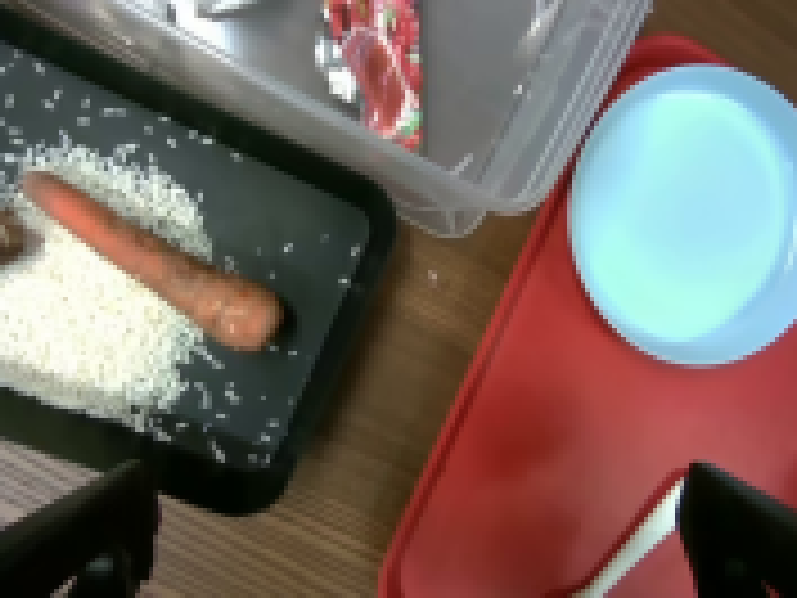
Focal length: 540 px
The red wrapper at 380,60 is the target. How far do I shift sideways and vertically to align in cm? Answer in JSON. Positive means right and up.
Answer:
{"right_cm": -2.3, "up_cm": 6.1}
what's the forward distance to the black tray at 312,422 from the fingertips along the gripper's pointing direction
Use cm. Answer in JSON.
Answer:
{"value_cm": 16.8}
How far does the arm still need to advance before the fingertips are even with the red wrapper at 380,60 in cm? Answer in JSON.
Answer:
{"value_cm": 25.2}
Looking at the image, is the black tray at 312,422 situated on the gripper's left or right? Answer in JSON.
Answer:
{"value": "left"}
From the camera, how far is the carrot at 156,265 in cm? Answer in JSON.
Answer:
{"value_cm": 26.7}
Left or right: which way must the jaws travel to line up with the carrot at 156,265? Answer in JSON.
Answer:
{"value": "left"}
